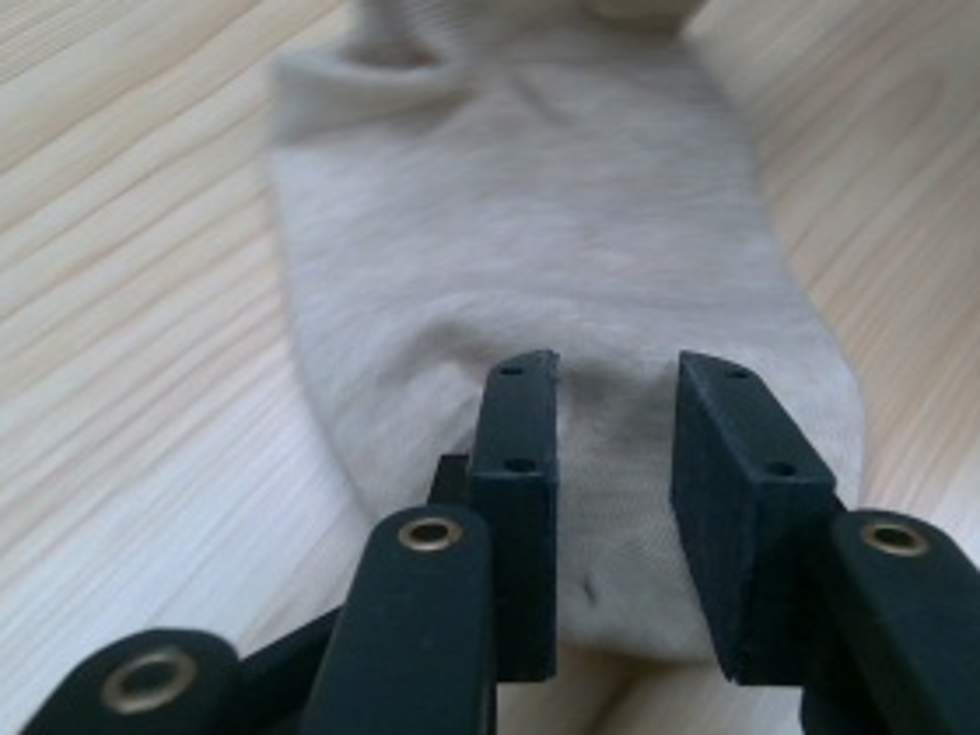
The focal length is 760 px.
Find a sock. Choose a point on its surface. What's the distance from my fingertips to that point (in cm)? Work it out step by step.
Where the fingertips would meet: pixel (607, 425), depth ≈ 11.4 cm
Sock: pixel (512, 176), depth ≈ 12.1 cm
Forward = object depth - fingertip depth = 12.1 - 11.4 = 0.7 cm
Right of the fingertips ≈ -1.4 cm
Down from the fingertips ≈ -3.9 cm
Total distance = √(forward² + right² + down²) = √(0.7² + (-1.4)² + (-3.9)²) = 4.2 cm
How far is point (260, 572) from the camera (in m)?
0.105
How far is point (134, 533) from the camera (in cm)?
10.7
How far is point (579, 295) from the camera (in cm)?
10.8
